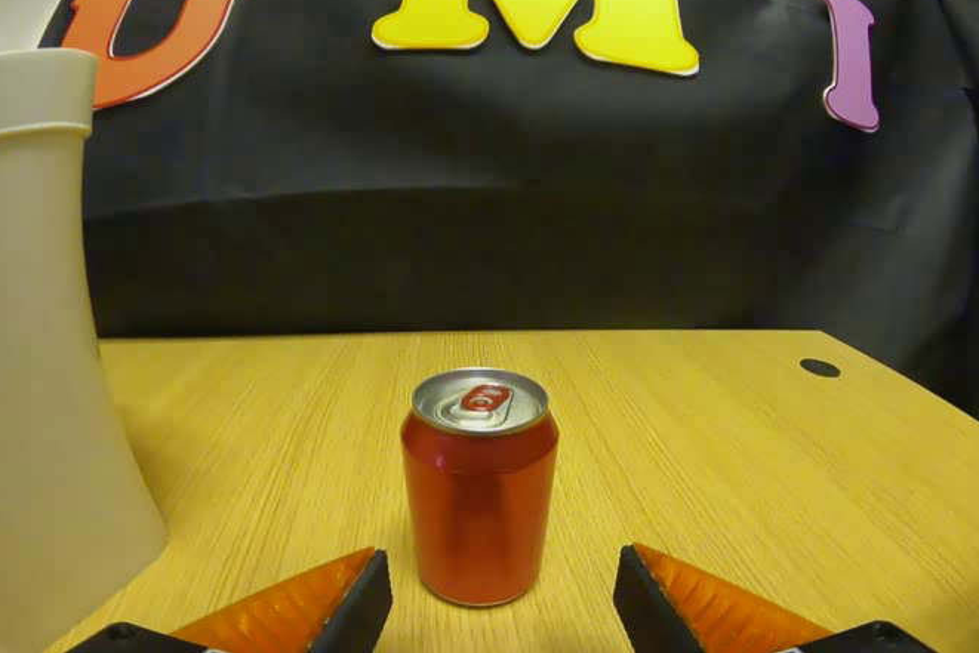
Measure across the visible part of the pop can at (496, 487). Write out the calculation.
Actual span: about 5.5 cm
Edge pixels: (406, 487), (551, 487)
Apparent span = 551 - 406 = 145 px
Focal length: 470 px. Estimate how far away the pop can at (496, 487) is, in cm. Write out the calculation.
Distance from the camera = focal length * actual span / apparent span = 470 * 5.5 / 145 = 17.8 cm
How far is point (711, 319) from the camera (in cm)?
56.3
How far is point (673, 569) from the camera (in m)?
0.125
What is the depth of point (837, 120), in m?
0.434
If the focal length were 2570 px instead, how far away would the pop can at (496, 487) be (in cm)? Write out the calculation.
Distance from the camera = focal length * actual span / apparent span = 2570 * 5.5 / 145 = 97.5 cm
